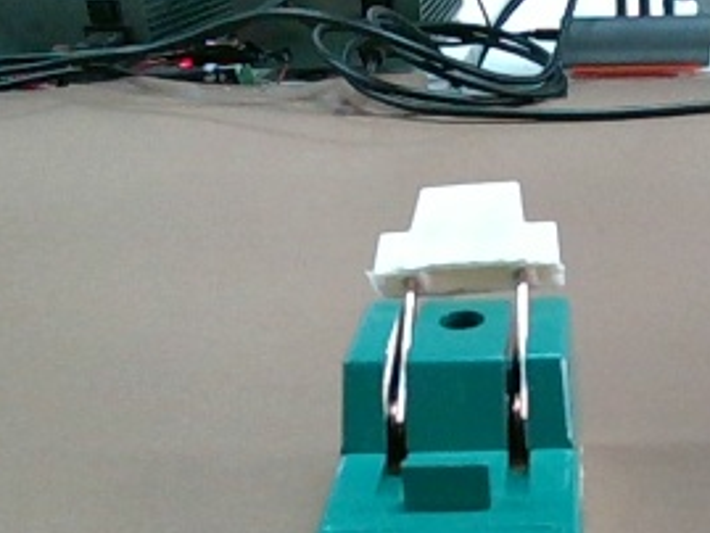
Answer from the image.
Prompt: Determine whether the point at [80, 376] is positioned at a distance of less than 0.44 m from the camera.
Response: yes

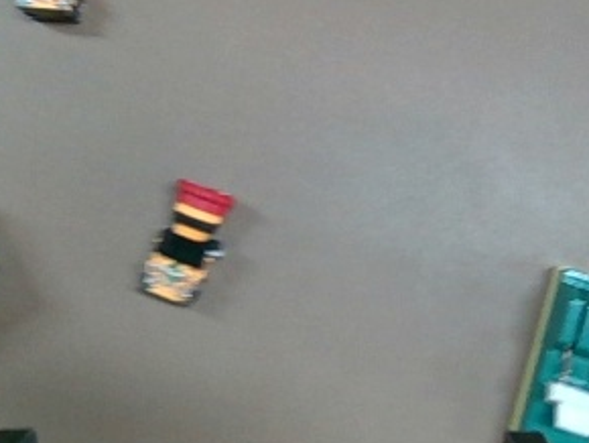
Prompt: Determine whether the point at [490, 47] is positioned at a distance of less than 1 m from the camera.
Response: yes

